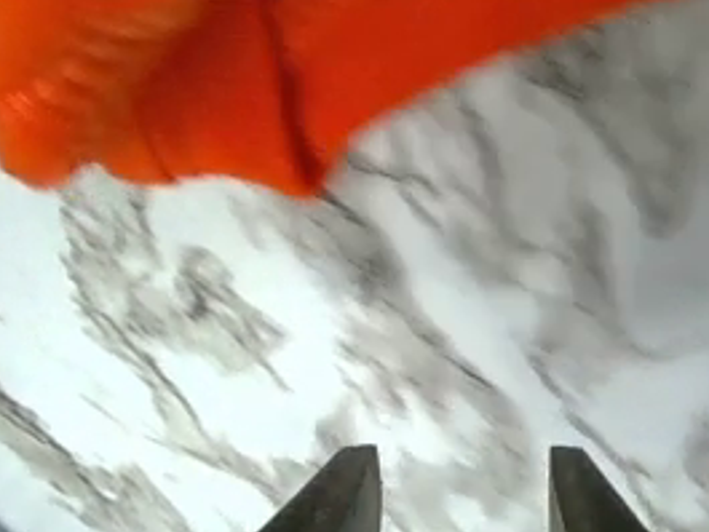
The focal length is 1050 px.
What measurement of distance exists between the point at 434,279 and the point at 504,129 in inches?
1.35

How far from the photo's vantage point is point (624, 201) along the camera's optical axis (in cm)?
14.1

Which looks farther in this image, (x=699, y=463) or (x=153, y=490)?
(x=153, y=490)

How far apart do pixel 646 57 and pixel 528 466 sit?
95 mm

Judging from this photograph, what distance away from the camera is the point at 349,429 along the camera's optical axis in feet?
0.68

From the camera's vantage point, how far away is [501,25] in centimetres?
11.9

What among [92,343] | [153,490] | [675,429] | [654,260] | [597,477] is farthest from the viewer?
[153,490]

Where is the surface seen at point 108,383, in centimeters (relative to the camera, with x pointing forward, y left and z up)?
(22.9, 5.1, -2.5)

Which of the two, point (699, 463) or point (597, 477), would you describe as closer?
point (597, 477)

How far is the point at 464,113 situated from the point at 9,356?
5.30 inches

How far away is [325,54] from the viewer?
12.8cm

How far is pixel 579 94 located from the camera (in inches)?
5.17

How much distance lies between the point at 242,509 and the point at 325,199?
0.368 feet

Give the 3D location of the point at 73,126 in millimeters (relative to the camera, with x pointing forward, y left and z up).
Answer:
(122, 30, 15)

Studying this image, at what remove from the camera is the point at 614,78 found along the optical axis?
0.13 metres

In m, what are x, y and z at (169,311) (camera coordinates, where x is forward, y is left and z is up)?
(0.201, 0.033, -0.009)

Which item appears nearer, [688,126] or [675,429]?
[688,126]

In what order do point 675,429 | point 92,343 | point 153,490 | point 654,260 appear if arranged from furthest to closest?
point 153,490
point 92,343
point 675,429
point 654,260

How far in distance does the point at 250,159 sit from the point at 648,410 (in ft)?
0.26

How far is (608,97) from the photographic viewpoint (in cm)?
13.0

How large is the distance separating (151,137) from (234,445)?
4.29 inches

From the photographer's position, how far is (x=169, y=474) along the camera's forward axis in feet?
0.82

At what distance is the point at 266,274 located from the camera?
182 mm
